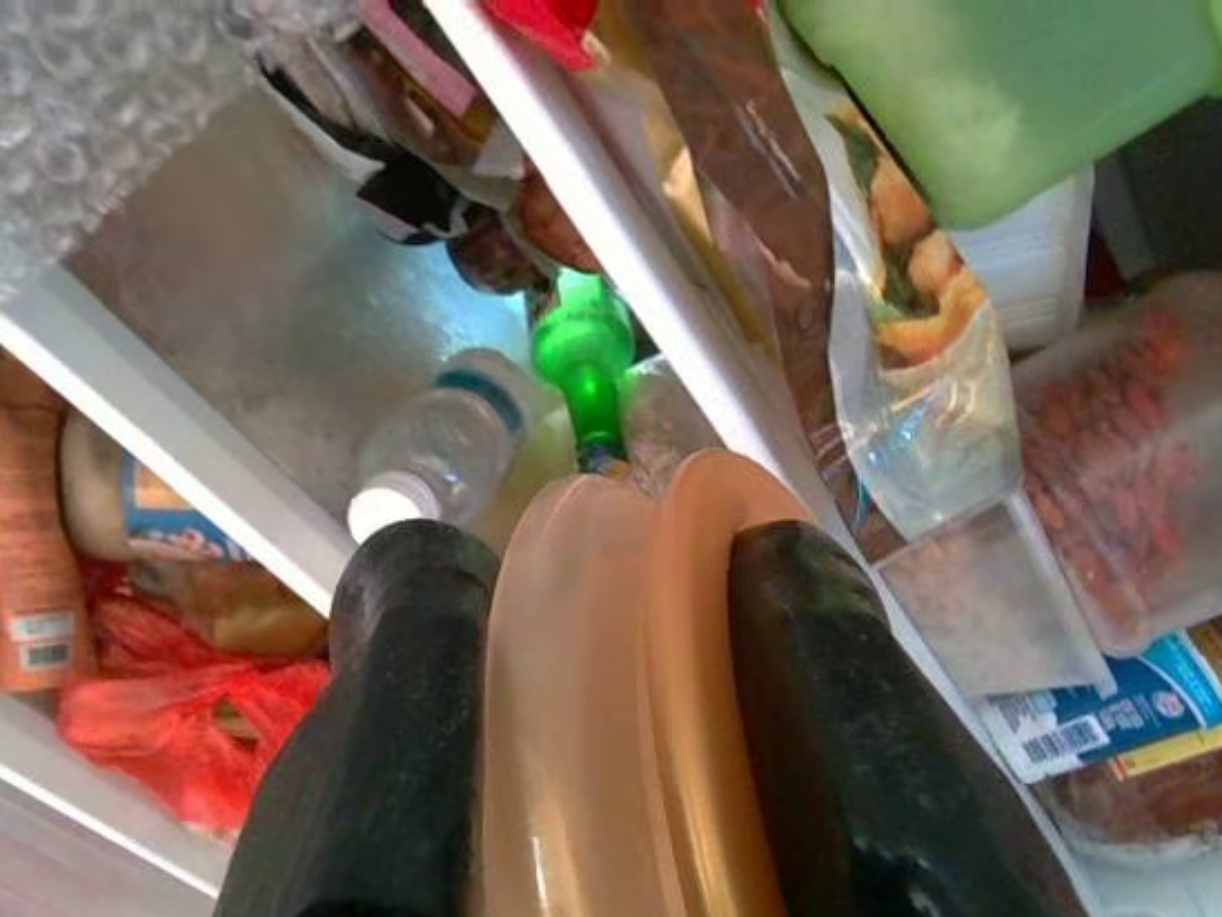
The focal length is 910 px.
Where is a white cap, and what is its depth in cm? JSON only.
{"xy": [392, 495], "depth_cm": 34.4}
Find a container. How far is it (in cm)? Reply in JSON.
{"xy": [1131, 432], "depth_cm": 27.3}
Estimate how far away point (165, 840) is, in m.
0.47
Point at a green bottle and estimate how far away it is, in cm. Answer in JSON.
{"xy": [586, 332], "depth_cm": 56.1}
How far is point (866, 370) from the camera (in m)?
0.22
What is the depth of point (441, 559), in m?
0.09
